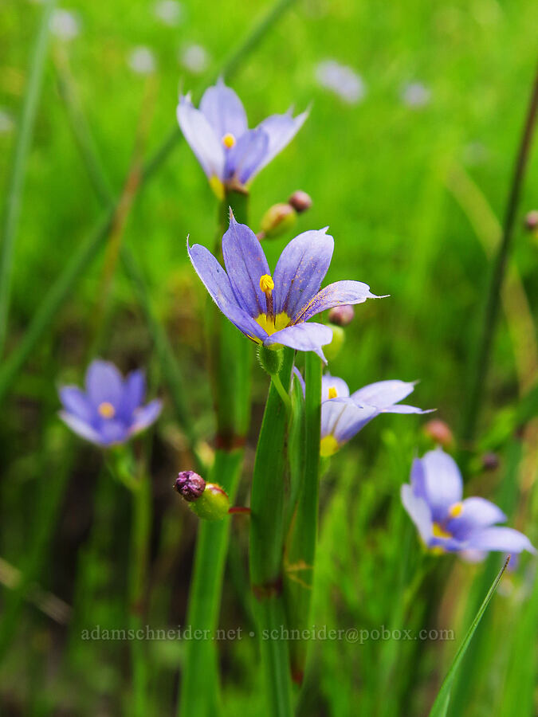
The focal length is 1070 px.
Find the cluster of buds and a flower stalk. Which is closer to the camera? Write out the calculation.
Cluster of buds: pixel (284, 215), depth ~ 13.0 cm
Flower stalk: pixel (269, 546), depth ~ 10.6 cm
Comparison: 10.6 < 13.0
Closer to the camera: flower stalk
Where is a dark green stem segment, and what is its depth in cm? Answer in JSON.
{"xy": [305, 522], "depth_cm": 10.8}
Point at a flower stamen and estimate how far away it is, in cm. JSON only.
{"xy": [269, 294], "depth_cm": 10.8}
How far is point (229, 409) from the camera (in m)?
0.126
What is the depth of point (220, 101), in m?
0.136
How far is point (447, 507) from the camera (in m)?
0.137
